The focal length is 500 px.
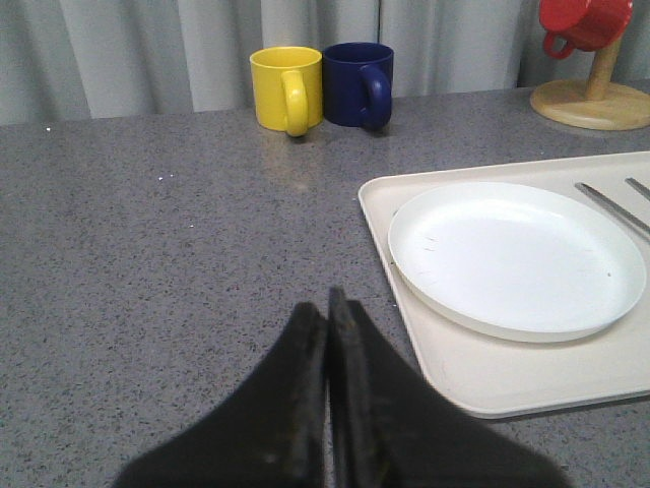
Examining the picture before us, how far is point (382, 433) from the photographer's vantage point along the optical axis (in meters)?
0.065

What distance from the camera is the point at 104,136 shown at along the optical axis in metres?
0.624

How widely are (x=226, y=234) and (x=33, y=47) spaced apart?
41.9 cm

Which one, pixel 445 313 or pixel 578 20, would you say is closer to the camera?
pixel 445 313

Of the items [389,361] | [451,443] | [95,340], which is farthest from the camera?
[95,340]

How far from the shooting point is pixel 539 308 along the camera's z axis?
353 millimetres

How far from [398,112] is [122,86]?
0.366 metres

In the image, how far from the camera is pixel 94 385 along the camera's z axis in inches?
12.38

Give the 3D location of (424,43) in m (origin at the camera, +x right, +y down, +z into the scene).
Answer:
(0.134, -0.243, 0.683)

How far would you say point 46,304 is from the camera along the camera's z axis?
37.7 cm

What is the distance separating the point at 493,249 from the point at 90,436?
1.030 ft

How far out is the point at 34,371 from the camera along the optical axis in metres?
0.325

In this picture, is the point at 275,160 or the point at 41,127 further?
the point at 41,127

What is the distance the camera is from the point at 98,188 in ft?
1.702

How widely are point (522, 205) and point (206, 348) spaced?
30.2 centimetres

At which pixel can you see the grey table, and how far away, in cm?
(173, 253), 42.3 cm

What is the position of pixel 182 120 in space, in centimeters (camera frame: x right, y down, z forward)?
(-19.0, -13.4, 66.2)

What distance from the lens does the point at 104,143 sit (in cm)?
60.7
